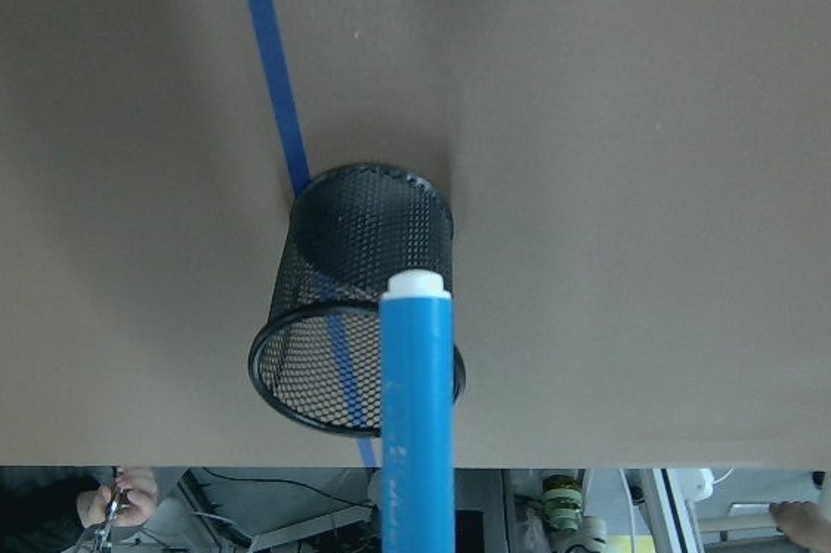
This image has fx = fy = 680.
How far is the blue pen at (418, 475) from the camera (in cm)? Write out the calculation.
Real size ≈ 1.3 cm
Edge pixels: (383, 476), (451, 475)
Size in the image = √((451 - 383)² + (476 - 475)²) = 68 px
Depth = focal length × real size / size in the image = 680 × 1.3 / 68 = 13.0 cm
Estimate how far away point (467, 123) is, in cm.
29.7
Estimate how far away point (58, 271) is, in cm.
39.1
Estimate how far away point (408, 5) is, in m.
0.262
